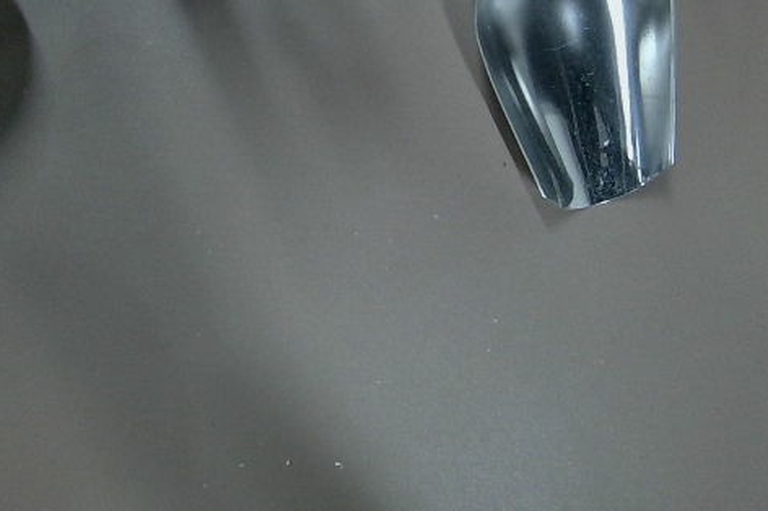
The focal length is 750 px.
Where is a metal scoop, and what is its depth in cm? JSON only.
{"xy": [575, 2], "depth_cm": 36.1}
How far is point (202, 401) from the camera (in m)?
0.397
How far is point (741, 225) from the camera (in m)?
0.399
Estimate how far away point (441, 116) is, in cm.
39.5
